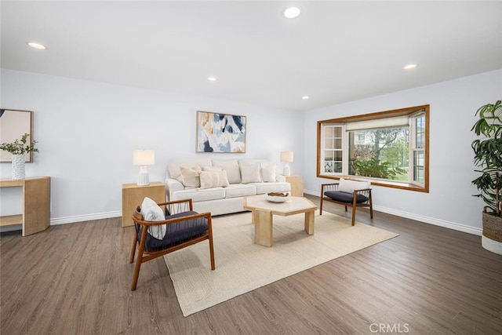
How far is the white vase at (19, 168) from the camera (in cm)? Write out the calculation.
Edges: (18, 154), (18, 179)
Actual size ≈ 36.3 cm
Apparent size = 179 − 154 = 25 px
Focal length ≈ 210 px
Distance = focal length × actual size ÷ apparent size = 210 × 36.3 ÷ 25 = 304.9 cm
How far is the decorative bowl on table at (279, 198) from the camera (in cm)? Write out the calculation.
Edges: (265, 197), (289, 197)
Actual size ≈ 35.5 cm
Apparent size = 289 − 265 = 24 px
Distance = focal length × actual size ÷ apparent size = 210 × 35.5 ÷ 24 = 310.6 cm
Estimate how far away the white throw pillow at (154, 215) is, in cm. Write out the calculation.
Edges: (145, 196), (161, 239)
Actual size ≈ 41.0 cm
Apparent size = √((161 − 145)² + (239 − 196)²) = 46 px
Distance = focal length × actual size ÷ apparent size = 210 × 41.0 ÷ 46 = 187.2 cm
